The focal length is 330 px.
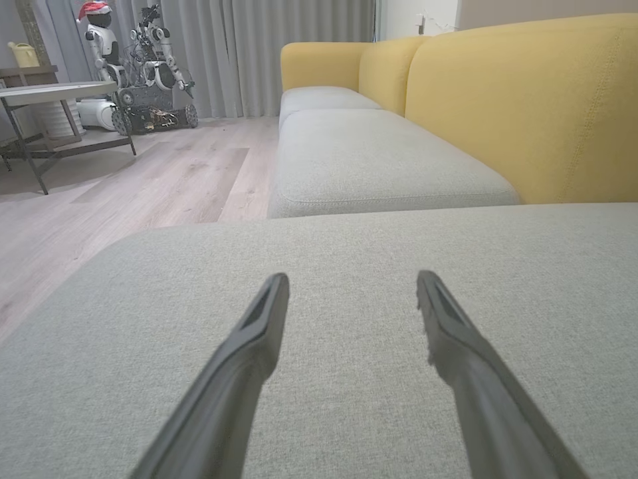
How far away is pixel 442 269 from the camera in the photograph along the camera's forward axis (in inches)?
13.33

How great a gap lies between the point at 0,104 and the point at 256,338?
6.899 feet

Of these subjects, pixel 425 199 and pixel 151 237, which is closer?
pixel 151 237

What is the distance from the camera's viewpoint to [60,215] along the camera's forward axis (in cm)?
146.8

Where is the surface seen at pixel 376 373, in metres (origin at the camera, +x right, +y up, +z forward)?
(0.044, -0.102, 0.239)

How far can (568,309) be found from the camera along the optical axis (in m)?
0.276

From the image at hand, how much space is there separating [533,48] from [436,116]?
0.517 m

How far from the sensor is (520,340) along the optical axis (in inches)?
9.89

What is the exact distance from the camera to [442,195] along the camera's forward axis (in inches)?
25.96

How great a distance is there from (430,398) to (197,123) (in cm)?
342.3

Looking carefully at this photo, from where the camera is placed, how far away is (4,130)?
2.157 metres

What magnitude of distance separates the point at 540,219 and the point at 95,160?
2565mm

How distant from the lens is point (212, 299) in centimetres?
33.0

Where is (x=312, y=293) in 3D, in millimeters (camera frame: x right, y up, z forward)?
(-6, -54, 322)

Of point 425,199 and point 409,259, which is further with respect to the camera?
point 425,199

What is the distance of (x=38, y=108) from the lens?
2.619 meters

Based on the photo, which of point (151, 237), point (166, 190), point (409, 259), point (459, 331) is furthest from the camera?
point (166, 190)
